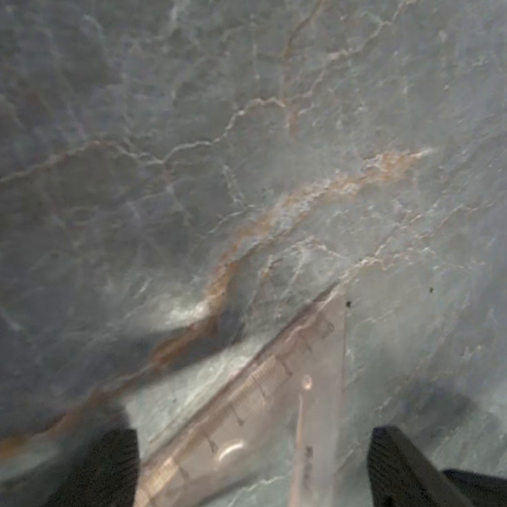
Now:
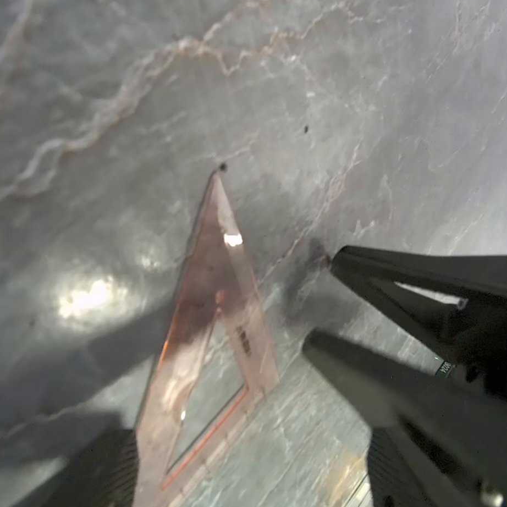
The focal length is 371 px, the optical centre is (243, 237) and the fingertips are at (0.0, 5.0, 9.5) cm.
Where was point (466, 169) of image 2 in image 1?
out of view
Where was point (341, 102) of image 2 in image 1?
[458, 265]
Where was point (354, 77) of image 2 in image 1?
[468, 247]
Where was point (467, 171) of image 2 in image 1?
out of view
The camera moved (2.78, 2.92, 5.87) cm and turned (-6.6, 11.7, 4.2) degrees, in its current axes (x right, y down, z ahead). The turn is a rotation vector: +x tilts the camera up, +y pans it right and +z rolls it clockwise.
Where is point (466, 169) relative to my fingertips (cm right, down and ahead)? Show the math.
Same point in image 1: out of view, so can't triangulate
Depth by eye ≈ 25.4 cm
Right of the camera ≈ 15.3 cm
Down from the camera ≈ -4.4 cm
From the fingertips = (right, down, depth) - fingertips = (15.3, -4.4, 25.4) - (0.0, 5.0, 9.5) = (15.3, -9.4, 15.9) cm
Between the fingers? no
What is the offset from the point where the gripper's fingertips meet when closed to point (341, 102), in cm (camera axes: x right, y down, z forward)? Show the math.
Same point in image 1: (458, 265)
Lens distortion: small, but non-square pixels can throw off triangulation
Depth by eye ≈ 12.7 cm
Right of the camera ≈ 3.3 cm
Down from the camera ≈ -4.3 cm
From the fingertips = (right, down, depth) - fingertips = (3.3, -4.3, 12.7) - (0.0, 5.0, 9.5) = (3.3, -9.3, 3.2) cm
Between the fingers? no
